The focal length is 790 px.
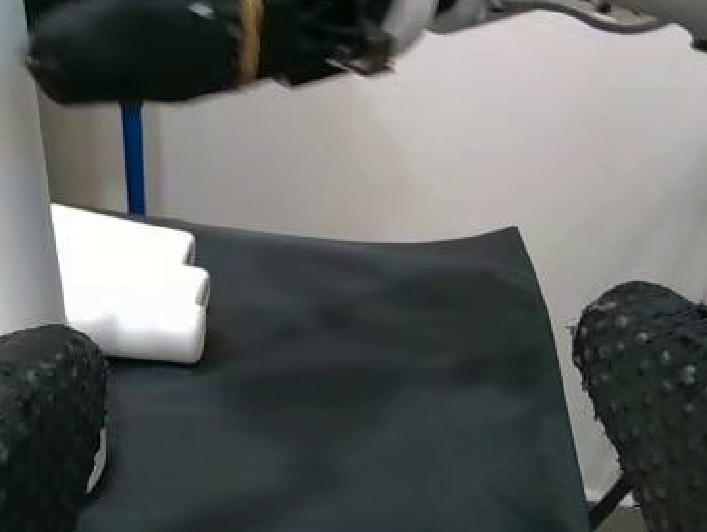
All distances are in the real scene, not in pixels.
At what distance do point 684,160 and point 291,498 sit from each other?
721 millimetres

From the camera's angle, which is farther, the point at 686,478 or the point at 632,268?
the point at 632,268

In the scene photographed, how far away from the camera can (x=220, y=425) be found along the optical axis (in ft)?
1.077

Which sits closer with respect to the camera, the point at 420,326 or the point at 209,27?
the point at 209,27

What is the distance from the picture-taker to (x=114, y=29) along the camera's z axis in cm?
18.5

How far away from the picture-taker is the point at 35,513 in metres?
0.074

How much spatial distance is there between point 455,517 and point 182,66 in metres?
0.200

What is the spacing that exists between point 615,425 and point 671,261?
90.9 centimetres

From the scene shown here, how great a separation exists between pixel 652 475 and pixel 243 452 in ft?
0.813

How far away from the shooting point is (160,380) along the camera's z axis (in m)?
0.346

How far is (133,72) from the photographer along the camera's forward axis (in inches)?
7.49

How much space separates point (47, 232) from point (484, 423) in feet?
0.673

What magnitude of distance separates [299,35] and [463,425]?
7.83 inches

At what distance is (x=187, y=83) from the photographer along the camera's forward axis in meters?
0.201

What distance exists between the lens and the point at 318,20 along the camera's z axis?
8.53 inches

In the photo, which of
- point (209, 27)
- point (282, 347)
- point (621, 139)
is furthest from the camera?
point (621, 139)

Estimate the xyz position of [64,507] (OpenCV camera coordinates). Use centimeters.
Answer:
(-3.1, 2.6, 8.1)

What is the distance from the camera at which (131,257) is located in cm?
38.2

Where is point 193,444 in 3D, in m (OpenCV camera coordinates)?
(-0.066, 0.073, 0.316)

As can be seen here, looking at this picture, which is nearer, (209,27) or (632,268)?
(209,27)

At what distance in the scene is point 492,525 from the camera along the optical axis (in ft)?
1.003

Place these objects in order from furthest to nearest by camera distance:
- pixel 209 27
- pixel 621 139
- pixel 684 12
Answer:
pixel 621 139
pixel 684 12
pixel 209 27

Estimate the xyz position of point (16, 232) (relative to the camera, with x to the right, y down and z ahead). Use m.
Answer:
(-0.104, -0.010, 0.234)
